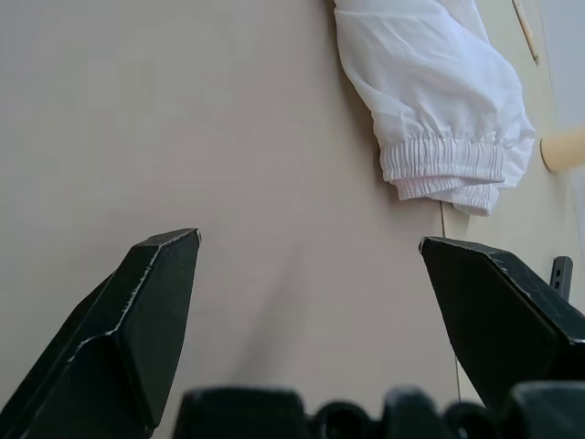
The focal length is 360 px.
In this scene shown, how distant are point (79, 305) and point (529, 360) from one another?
78 millimetres

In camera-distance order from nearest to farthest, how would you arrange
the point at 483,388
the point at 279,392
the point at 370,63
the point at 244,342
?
1. the point at 279,392
2. the point at 483,388
3. the point at 244,342
4. the point at 370,63

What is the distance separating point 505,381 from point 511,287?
1.9 centimetres

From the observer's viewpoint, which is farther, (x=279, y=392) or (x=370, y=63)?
(x=370, y=63)

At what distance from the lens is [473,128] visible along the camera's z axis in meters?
0.227

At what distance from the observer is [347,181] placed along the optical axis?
218 mm

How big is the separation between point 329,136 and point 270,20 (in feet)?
0.242

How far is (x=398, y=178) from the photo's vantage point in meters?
0.231

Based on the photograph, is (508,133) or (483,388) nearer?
(483,388)

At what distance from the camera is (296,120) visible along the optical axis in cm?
20.0

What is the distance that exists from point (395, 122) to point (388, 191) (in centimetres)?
4.8

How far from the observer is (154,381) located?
0.216ft

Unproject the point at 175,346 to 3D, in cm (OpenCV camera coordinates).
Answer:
(-2.4, 2.8, 7.7)

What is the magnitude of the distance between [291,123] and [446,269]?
131 millimetres

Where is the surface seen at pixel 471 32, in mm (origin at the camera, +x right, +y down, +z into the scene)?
(134, -133, 260)

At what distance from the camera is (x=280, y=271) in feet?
0.567

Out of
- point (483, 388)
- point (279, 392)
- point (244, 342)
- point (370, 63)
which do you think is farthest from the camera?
point (370, 63)

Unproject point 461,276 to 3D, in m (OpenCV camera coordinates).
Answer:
(0.040, 0.014, 0.082)

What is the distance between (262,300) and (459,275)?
9.7 cm

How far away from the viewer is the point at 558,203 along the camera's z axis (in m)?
0.554

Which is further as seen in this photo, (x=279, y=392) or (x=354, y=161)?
(x=354, y=161)

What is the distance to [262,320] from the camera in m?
0.159

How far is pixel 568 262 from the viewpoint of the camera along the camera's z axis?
47.6cm
